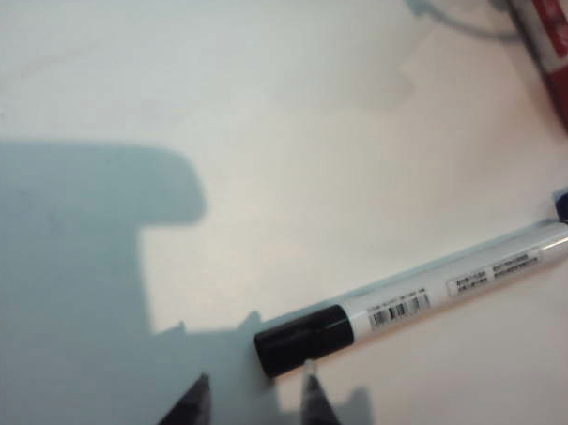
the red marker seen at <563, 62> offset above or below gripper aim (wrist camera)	Up 5.0 cm
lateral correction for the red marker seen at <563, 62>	Right 12.2 cm
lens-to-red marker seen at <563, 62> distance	18.4 cm
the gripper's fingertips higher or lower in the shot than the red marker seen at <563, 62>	Lower
